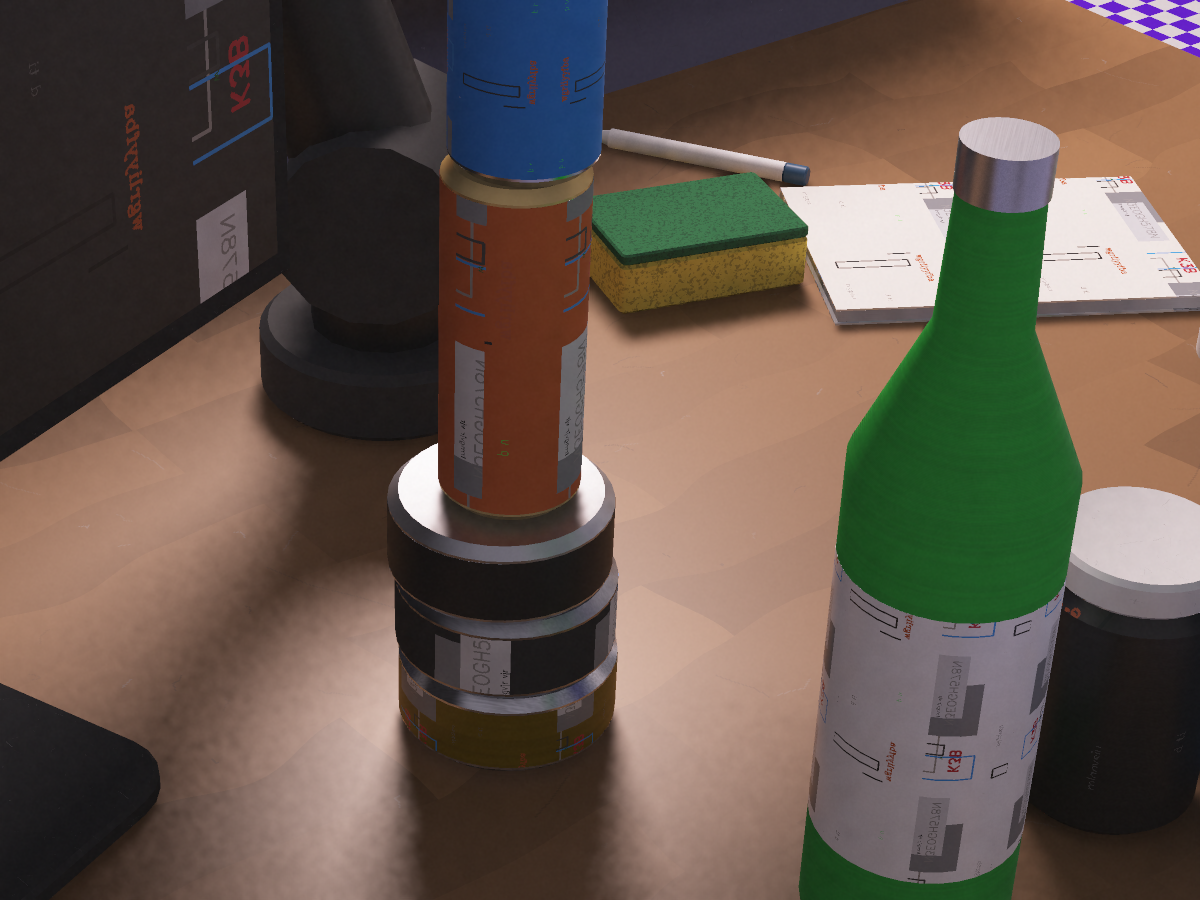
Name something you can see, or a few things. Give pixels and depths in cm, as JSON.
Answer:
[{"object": "pen", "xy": [706, 156], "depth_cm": 139.6}, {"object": "jar", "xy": [1125, 668], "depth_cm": 89.0}]

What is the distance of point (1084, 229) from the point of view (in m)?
1.337

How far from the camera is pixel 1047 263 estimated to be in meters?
1.302

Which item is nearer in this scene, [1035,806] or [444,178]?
[444,178]

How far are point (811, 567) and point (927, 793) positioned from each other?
25.5cm

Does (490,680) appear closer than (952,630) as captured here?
No

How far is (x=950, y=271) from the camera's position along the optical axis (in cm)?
76.1

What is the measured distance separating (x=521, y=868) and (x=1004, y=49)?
813 mm

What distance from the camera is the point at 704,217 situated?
1277mm

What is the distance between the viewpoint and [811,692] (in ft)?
3.296

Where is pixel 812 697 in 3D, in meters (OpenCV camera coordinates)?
(0.085, 0.099, 1.002)

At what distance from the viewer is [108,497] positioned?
3.615ft

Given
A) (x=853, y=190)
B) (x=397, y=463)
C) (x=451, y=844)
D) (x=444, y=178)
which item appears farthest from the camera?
(x=853, y=190)

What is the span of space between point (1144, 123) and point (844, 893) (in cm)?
73.7

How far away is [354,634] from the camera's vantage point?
3.363 ft

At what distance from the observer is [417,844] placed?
0.919 metres

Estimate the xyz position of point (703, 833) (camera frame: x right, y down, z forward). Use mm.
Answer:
(38, 142, 930)

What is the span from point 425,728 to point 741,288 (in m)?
0.397
